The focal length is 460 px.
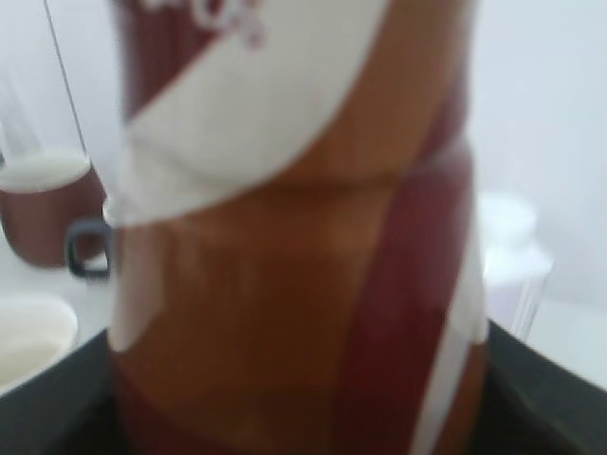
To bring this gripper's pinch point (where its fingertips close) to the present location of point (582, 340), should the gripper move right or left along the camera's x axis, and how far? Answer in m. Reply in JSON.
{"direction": "right", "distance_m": 0.200}

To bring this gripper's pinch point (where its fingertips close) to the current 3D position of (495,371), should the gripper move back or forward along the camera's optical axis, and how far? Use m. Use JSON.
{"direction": "back", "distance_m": 0.046}

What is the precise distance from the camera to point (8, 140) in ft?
2.073

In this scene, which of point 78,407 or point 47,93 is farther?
point 47,93

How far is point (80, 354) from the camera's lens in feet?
0.266

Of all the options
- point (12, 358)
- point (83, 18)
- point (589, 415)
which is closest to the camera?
point (589, 415)

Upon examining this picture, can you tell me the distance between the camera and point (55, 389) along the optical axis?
0.071 meters

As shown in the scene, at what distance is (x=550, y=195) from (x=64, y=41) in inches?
20.68

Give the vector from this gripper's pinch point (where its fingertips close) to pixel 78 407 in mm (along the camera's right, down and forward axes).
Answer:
(-31, 2, -55)

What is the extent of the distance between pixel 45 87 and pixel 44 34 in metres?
0.065

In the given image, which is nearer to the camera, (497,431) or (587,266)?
(497,431)

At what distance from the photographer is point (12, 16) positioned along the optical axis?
538 mm

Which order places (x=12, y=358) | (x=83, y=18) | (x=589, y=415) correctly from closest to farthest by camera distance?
(x=589, y=415), (x=12, y=358), (x=83, y=18)

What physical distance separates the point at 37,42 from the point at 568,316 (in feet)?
1.993

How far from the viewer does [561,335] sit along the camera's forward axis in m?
0.342

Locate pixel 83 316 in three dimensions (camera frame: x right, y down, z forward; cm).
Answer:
(-17.5, 8.4, 37.1)

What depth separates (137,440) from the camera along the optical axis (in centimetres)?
7.7

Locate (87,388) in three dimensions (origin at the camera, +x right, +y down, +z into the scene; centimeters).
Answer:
(-3.3, 2.7, 7.1)

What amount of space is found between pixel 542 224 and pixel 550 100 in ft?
0.333

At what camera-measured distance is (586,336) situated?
0.339 metres

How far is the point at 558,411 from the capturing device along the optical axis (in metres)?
0.063

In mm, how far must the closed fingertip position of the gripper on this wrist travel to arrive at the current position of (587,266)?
335

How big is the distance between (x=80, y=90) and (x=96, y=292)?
0.921ft

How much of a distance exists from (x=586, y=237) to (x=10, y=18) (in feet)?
2.089

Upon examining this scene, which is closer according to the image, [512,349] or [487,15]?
[512,349]

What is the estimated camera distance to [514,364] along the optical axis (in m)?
0.077

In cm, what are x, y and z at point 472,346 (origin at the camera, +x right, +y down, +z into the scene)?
(3.0, 2.4, 8.3)
